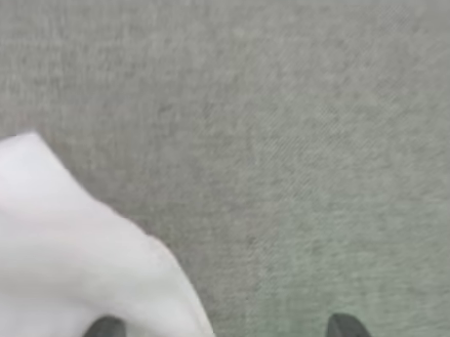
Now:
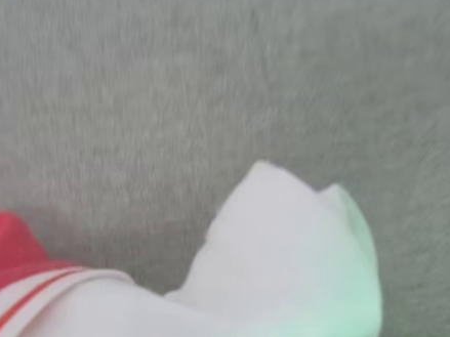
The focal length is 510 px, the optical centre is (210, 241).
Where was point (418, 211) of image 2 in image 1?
[122, 130]
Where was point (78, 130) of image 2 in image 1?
out of view
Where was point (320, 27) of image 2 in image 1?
out of view
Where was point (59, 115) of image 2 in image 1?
out of view
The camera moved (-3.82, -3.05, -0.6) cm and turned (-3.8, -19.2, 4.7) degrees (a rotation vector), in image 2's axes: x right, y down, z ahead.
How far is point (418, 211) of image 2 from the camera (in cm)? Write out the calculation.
In image 1: (122, 130)
Lens distortion: small
With the camera's turn undone = (122, 130) rotated by (3.8, 19.2, -4.7) degrees = (284, 95)
Shift in x = 284 - 418 = -134 px
Pixels from centre = 284 - 210 = 74 px
Depth = (focal length · move right - pixels from centre · move ahead) / shift = (510 · (-3.82) - 74 · (-0.6)) / (-134) = (-1948.2 - (-44.4)) / (-134) = -1903.8 / (-134) = 14.2 cm
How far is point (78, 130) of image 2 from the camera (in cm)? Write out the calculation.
In image 1: out of view, so can't triangulate
Depth by eye ≈ 16.4 cm
